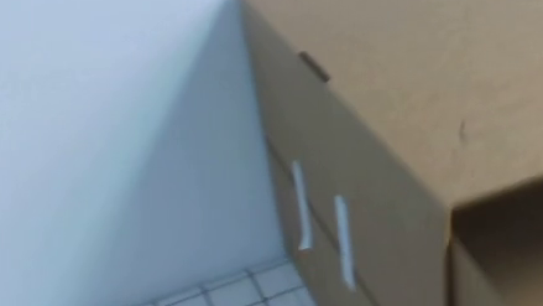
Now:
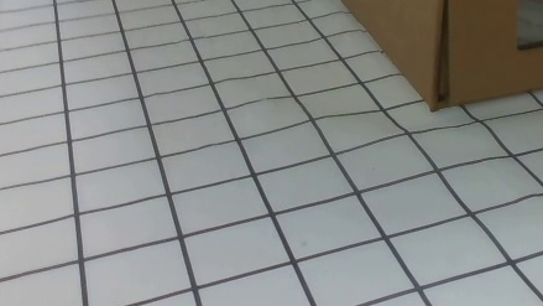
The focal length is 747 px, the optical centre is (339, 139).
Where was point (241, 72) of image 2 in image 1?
out of view
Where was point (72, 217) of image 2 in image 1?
out of view
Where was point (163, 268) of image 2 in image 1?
out of view
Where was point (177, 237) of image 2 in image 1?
out of view
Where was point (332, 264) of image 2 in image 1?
out of view
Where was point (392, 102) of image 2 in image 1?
out of view
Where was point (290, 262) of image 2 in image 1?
out of view
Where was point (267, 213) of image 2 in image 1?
out of view
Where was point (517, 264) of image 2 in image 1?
out of view
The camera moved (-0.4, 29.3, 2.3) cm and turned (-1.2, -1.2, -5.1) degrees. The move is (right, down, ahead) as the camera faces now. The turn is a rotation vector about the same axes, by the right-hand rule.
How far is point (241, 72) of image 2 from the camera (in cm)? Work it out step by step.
In image 1: out of view, so can't triangulate
Depth ~ 54.5 cm
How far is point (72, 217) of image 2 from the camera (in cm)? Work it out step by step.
In image 1: out of view, so can't triangulate
Depth ~ 40.5 cm
